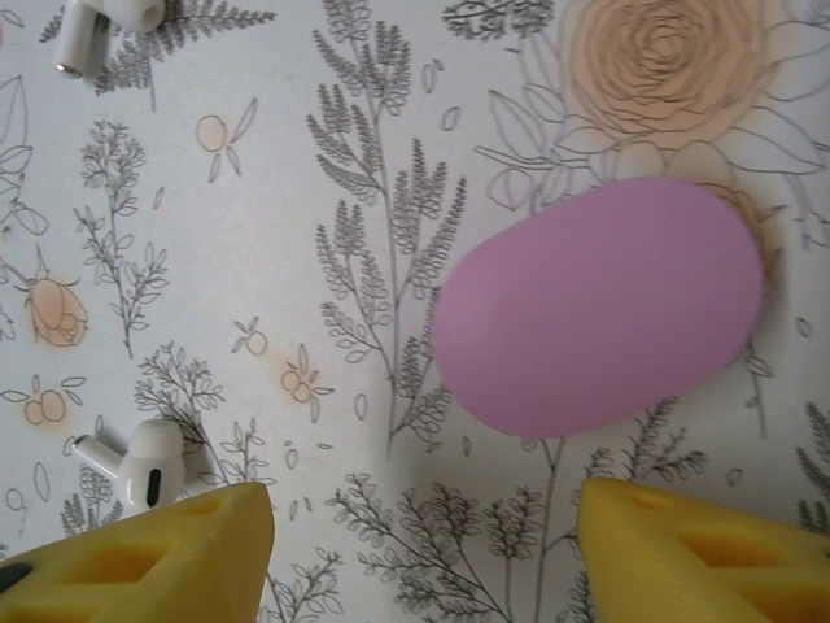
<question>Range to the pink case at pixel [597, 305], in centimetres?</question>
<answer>9.9</answer>
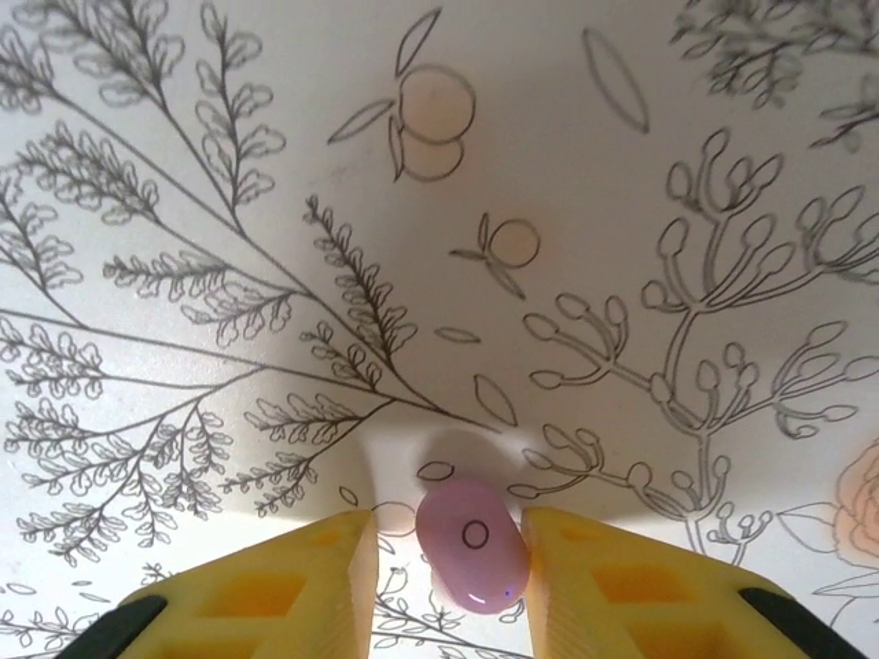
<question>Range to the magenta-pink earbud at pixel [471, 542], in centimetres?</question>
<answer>8.9</answer>
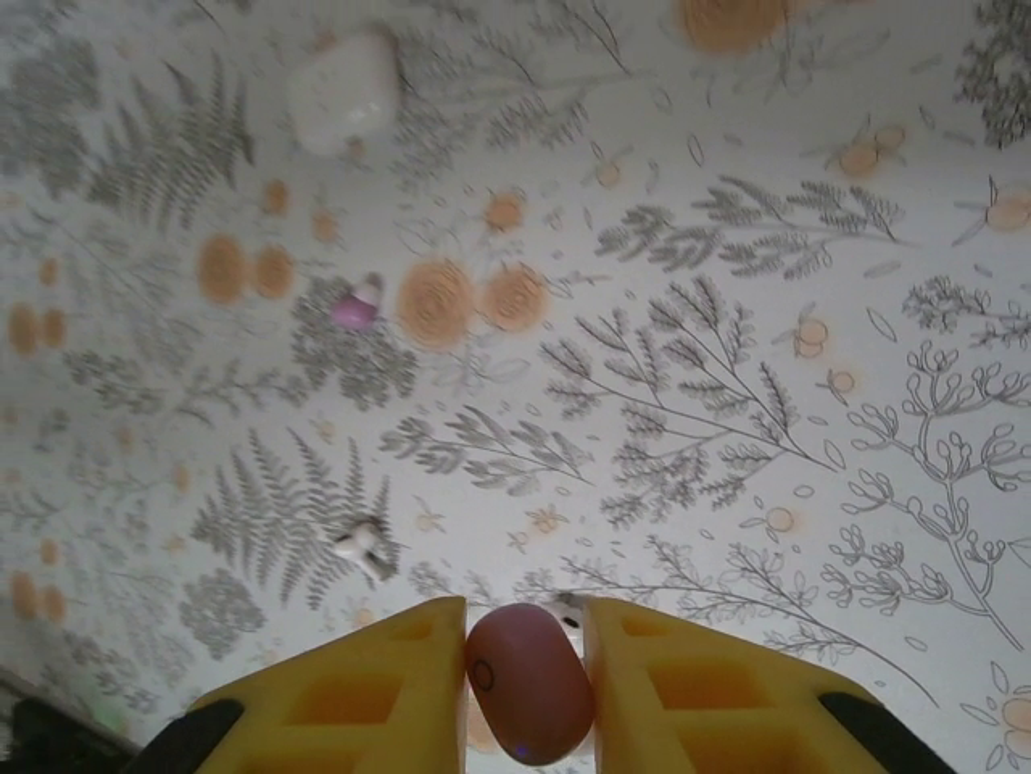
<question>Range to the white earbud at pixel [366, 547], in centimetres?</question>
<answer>30.9</answer>
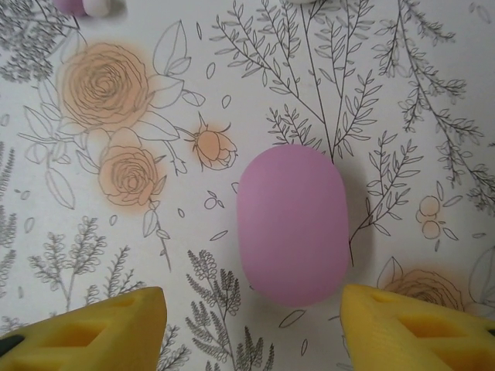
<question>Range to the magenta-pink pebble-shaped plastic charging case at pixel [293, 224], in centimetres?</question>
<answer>10.9</answer>
